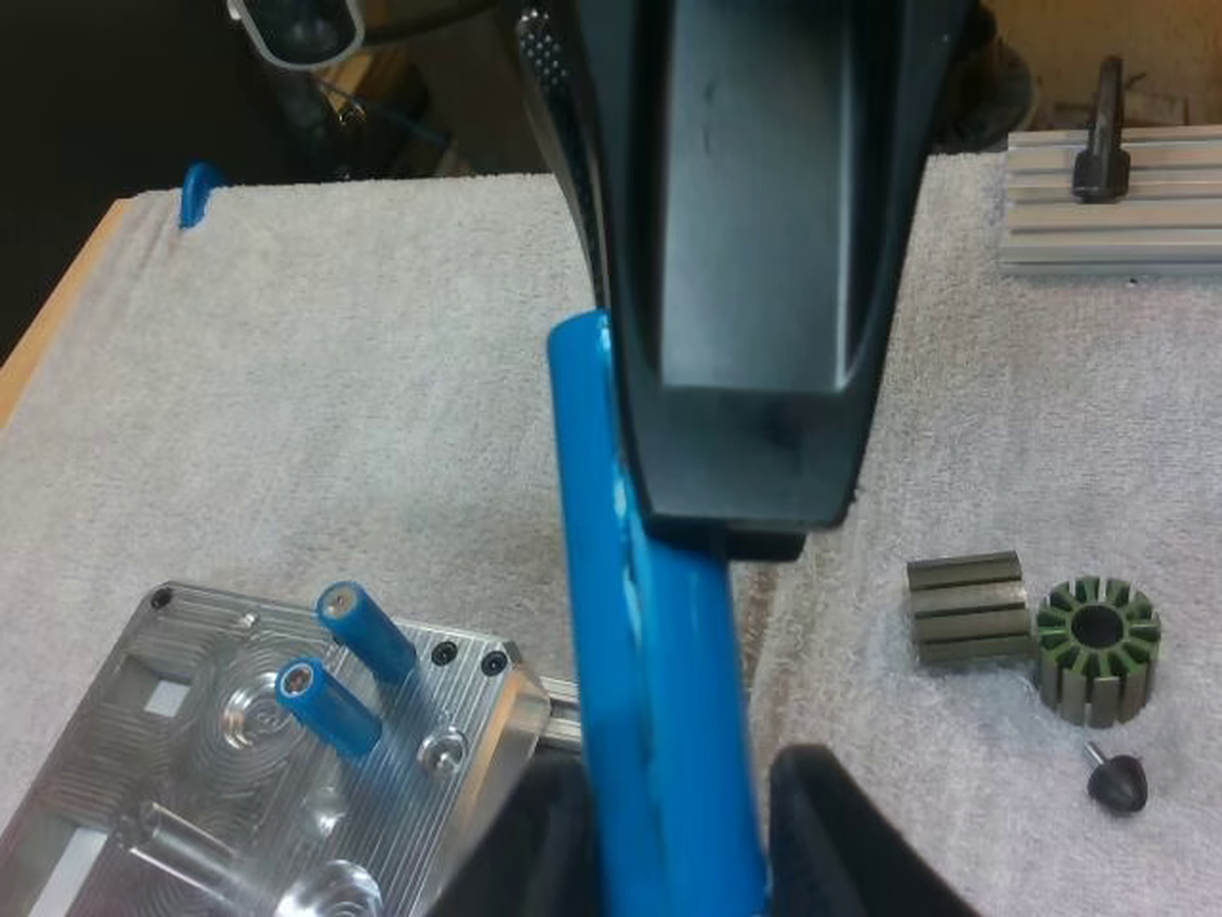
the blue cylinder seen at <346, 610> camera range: 408 mm.
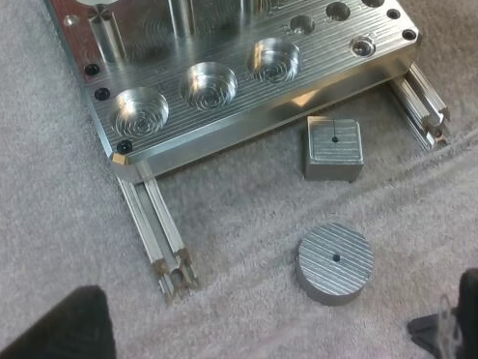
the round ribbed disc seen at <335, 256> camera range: 386 mm.
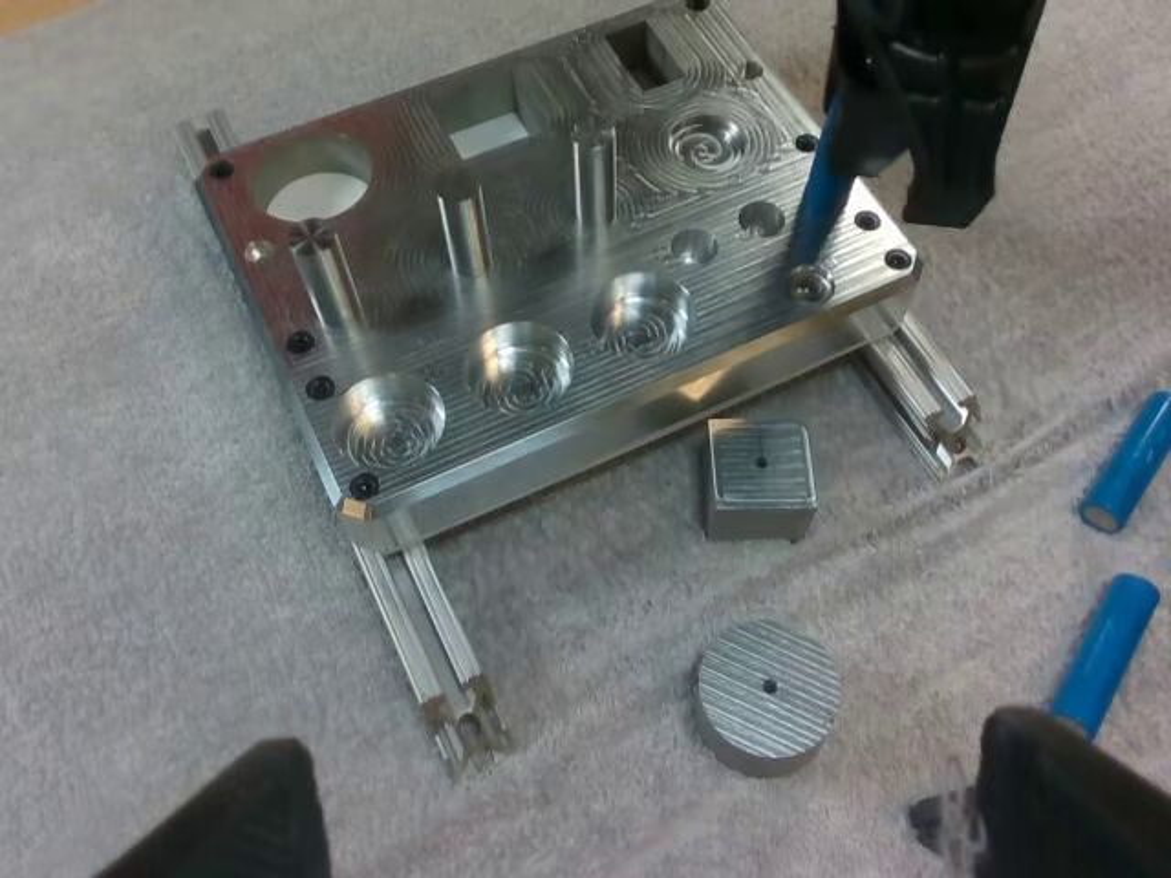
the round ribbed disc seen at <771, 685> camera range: 386 mm.
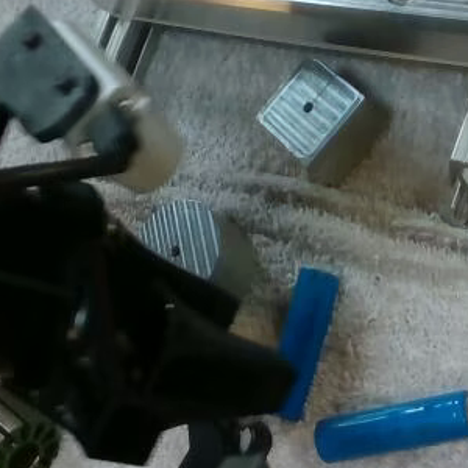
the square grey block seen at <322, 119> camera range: 409 mm.
